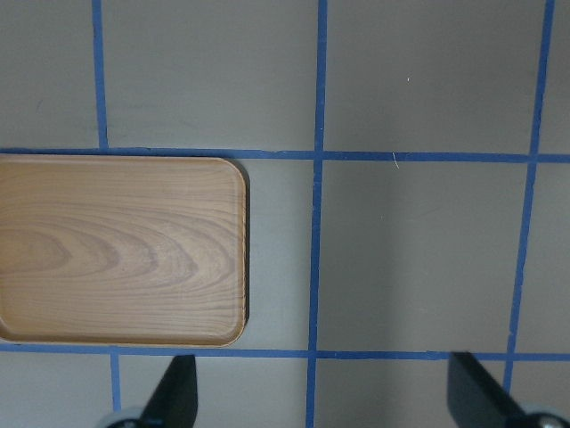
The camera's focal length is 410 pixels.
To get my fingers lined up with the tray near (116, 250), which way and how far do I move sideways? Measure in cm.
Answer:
Close to 21 cm left.
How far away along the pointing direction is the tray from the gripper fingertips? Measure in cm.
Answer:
32 cm ahead.
